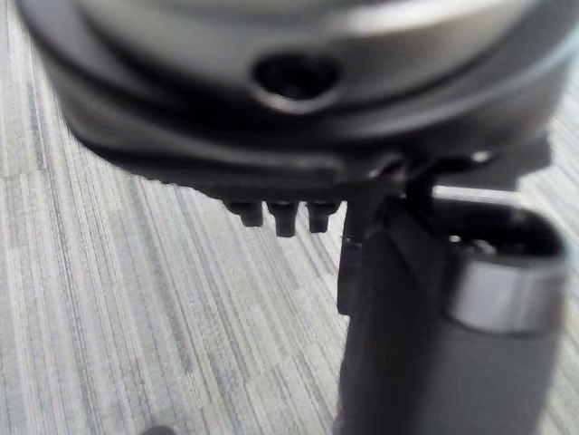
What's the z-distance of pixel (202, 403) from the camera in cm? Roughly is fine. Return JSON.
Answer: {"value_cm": 41}
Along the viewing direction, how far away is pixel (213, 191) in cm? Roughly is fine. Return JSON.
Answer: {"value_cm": 6}
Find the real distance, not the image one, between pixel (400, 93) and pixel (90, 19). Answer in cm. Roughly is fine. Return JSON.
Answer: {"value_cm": 5}
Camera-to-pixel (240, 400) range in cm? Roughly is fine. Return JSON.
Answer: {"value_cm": 42}
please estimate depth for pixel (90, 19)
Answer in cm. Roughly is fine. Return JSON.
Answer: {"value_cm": 4}
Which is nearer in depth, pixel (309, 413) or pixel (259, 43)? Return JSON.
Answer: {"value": "pixel (259, 43)"}
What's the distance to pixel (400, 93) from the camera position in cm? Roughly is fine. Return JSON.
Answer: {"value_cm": 4}
